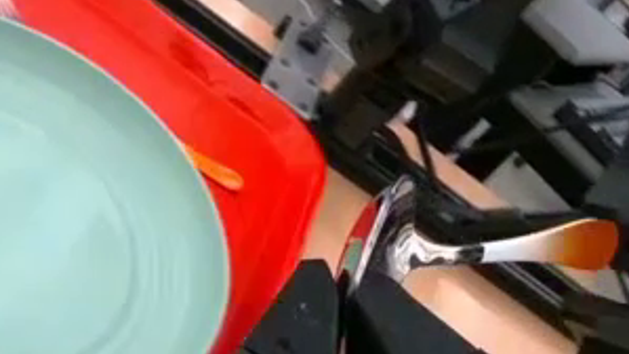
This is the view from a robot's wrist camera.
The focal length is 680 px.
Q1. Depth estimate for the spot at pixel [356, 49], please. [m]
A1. 0.558 metres

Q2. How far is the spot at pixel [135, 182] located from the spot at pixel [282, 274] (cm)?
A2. 10.2 centimetres

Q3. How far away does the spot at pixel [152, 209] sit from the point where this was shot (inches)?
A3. 14.8 inches

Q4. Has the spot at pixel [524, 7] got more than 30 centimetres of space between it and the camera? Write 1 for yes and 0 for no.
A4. 1

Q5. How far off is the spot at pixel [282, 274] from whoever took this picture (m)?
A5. 0.407 metres

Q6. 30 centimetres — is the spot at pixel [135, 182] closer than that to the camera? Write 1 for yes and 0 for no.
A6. 0

